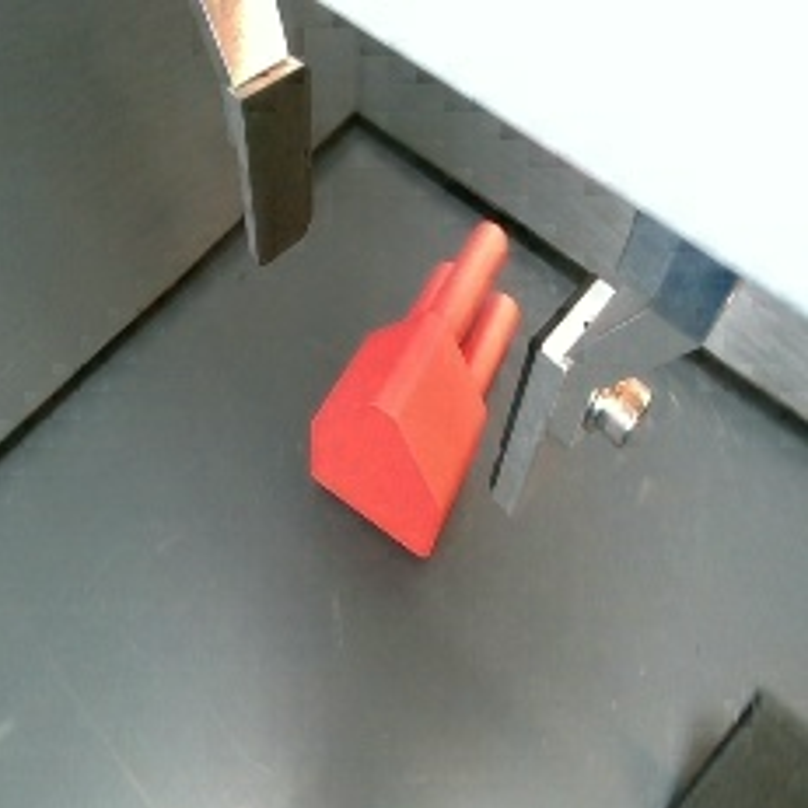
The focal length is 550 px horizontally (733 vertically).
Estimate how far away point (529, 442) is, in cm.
12.2
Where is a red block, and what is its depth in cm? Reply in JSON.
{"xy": [400, 435], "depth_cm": 17.5}
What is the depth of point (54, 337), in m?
0.224
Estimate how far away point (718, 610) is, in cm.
20.6
